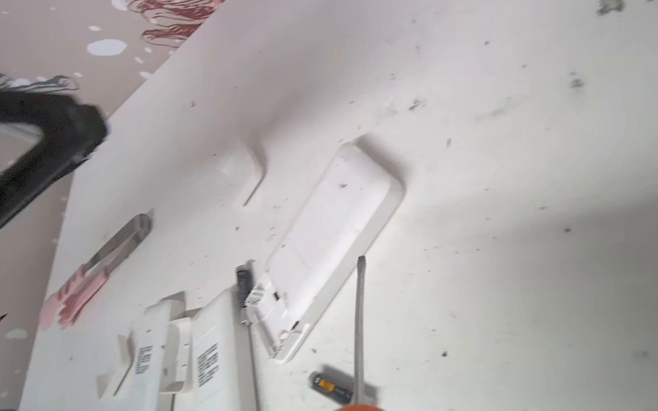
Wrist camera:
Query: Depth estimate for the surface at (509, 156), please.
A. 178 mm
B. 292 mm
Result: A.
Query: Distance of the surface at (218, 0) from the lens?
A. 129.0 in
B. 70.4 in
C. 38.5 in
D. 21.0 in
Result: D.
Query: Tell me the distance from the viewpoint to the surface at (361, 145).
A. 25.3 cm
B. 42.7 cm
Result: A.
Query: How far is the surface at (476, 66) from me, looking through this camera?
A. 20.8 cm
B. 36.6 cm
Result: A.
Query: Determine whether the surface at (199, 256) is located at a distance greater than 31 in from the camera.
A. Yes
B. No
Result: B.
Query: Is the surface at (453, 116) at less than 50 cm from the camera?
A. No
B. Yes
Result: B.
